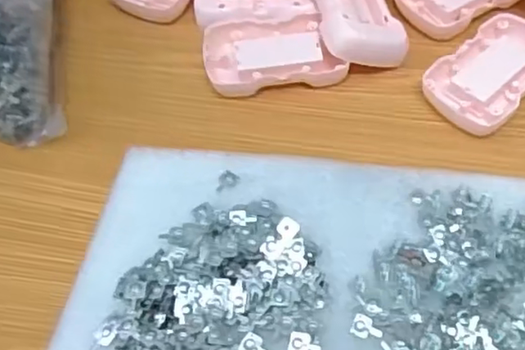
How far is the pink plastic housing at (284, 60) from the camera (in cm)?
38.7
